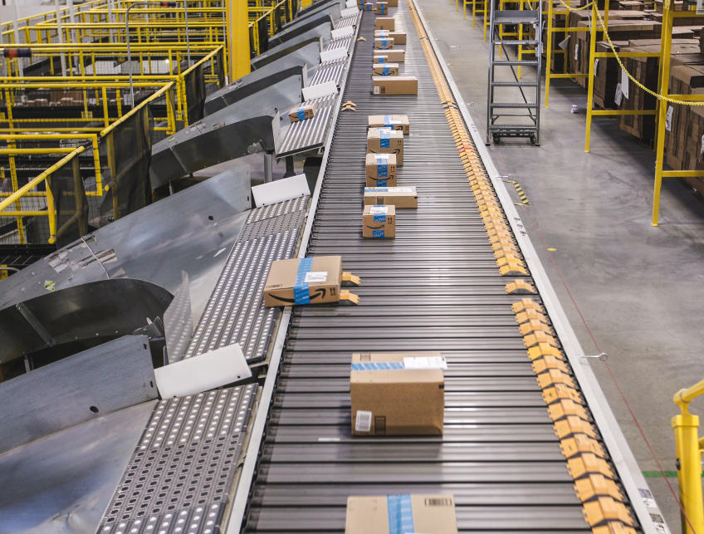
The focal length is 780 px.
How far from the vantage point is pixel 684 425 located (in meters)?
3.41

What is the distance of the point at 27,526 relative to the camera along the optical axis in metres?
3.35

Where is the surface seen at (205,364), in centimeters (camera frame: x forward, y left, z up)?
(340, 64, -43)

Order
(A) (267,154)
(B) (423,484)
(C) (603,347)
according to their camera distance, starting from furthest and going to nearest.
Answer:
1. (A) (267,154)
2. (C) (603,347)
3. (B) (423,484)

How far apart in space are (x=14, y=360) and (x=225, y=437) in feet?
11.0

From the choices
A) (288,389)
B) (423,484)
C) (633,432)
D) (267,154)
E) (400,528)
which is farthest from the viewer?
(267,154)

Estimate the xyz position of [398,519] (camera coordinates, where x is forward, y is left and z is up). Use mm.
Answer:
(2344, -139, -760)

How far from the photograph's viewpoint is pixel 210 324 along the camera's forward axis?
12.9ft

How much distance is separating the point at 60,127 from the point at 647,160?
28.0ft

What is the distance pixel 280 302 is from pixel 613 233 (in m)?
5.89

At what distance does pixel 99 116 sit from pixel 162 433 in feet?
28.8

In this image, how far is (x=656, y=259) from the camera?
26.2ft

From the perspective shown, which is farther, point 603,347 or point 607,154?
point 607,154

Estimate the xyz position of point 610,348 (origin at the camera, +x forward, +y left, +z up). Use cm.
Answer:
(626, -209, -66)

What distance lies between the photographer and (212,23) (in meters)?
15.7

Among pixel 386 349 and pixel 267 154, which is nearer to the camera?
pixel 386 349

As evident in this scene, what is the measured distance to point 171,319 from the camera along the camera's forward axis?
4.55 meters

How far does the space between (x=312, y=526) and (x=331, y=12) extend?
1613 centimetres

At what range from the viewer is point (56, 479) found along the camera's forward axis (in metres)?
3.39

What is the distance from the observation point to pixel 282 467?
2.83m

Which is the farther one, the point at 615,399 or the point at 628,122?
the point at 628,122

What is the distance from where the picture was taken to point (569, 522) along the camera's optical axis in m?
2.51

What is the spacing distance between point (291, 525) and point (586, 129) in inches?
441
